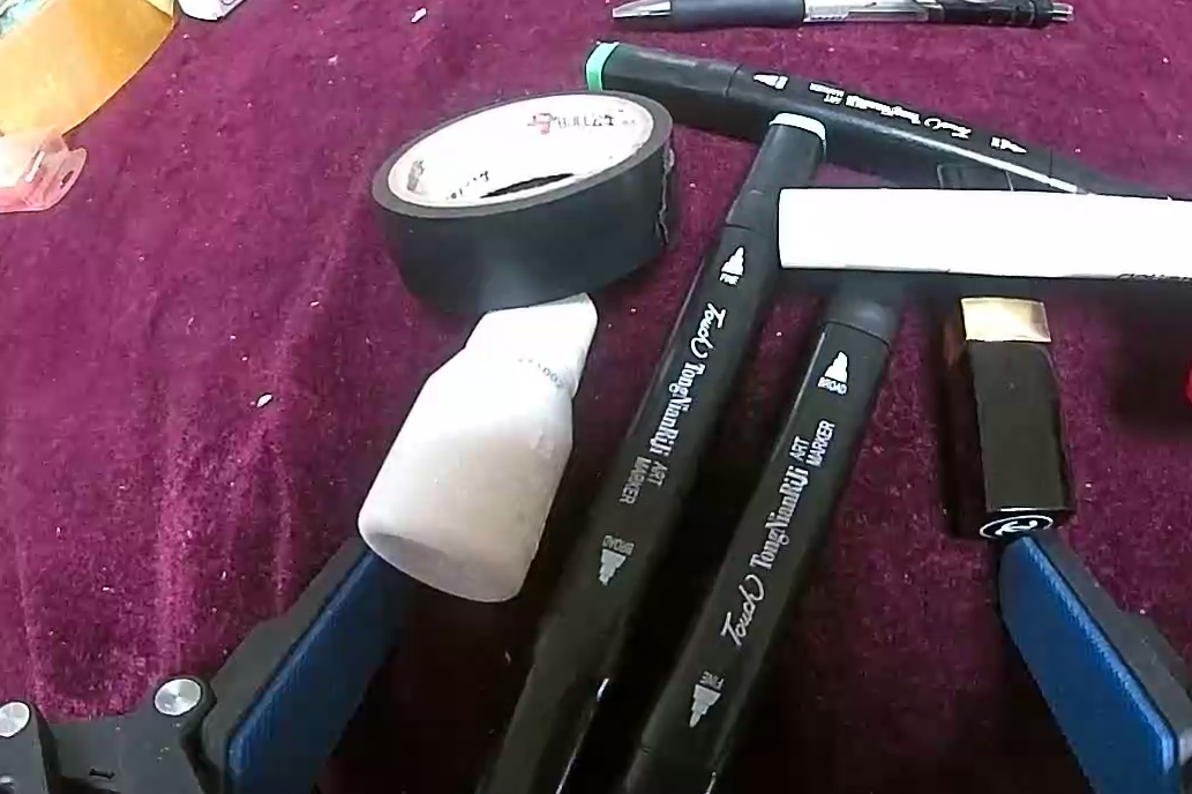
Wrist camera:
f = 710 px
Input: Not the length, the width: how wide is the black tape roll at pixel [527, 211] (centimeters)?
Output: 5.0 centimeters.
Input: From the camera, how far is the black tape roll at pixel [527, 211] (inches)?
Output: 4.2 inches.
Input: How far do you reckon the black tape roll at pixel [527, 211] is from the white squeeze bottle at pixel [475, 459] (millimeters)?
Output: 39 millimeters.
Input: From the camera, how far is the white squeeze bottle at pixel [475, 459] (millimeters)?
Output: 96 millimeters.
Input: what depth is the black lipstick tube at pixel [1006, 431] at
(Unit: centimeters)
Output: 10.5 centimeters.
